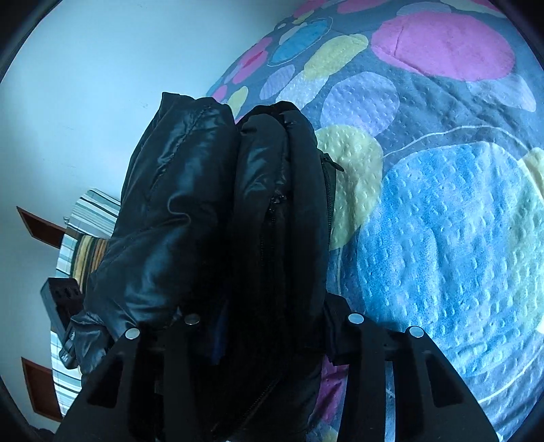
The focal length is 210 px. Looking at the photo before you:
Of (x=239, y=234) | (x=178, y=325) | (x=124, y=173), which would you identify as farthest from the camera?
(x=124, y=173)

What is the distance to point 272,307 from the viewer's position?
0.087 meters

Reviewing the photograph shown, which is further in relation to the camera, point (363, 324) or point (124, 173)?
point (124, 173)

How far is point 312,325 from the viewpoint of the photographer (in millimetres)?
82

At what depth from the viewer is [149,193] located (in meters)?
0.092

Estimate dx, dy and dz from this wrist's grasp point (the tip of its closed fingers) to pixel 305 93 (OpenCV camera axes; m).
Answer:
(0.031, -0.184, 0.063)

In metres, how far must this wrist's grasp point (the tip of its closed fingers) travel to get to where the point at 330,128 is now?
0.127

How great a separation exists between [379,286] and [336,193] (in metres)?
0.065

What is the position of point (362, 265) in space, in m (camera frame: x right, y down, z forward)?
(0.044, 0.019, 0.099)

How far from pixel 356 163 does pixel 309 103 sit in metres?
0.103

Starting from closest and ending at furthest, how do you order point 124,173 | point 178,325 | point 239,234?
point 178,325 → point 239,234 → point 124,173

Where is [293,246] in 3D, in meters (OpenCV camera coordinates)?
(0.007, 0.008, 0.088)

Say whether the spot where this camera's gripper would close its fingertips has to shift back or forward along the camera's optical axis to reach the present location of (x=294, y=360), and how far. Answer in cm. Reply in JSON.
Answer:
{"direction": "back", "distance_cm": 4.5}

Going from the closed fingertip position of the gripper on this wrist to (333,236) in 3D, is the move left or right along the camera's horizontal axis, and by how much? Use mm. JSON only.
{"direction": "right", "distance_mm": 32}

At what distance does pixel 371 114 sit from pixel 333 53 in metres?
0.139

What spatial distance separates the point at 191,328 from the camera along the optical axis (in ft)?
0.217

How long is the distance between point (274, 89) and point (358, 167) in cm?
21.6

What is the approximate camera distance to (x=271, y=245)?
8.9 cm

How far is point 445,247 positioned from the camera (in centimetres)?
6.8

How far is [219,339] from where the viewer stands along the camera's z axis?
6.9cm

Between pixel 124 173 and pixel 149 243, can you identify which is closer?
pixel 149 243

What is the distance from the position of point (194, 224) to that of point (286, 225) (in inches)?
1.63

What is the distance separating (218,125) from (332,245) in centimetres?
9.4

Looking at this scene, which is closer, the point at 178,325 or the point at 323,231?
the point at 178,325

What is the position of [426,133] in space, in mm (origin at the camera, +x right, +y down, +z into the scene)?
(89, -56, 90)

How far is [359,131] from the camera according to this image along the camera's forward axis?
130mm

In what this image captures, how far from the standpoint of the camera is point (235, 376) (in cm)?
8.0
